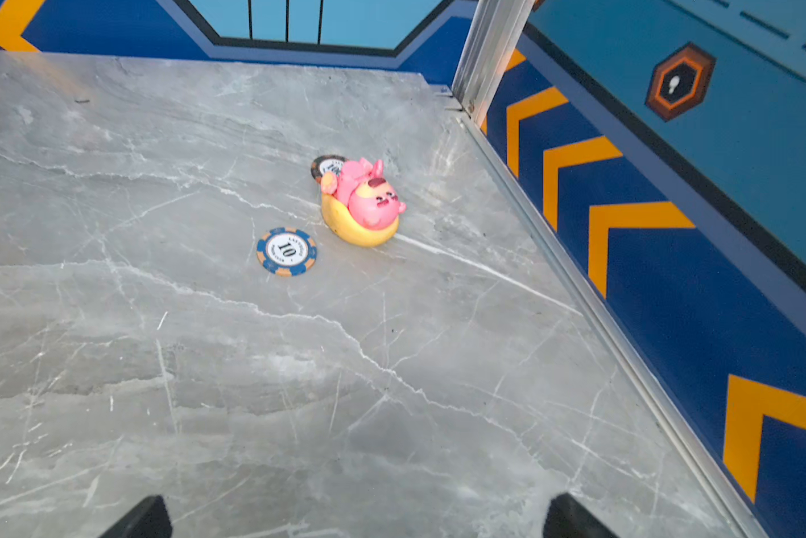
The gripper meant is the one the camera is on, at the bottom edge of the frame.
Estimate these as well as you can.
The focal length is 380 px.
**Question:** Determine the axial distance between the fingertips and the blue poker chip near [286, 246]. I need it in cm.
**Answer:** 18.6 cm

